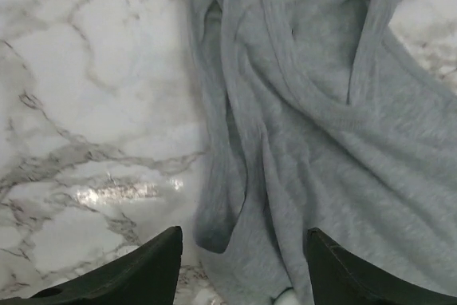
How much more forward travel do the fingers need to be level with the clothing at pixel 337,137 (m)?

0.099

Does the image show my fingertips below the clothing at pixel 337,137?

yes

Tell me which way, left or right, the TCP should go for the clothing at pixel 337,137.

right

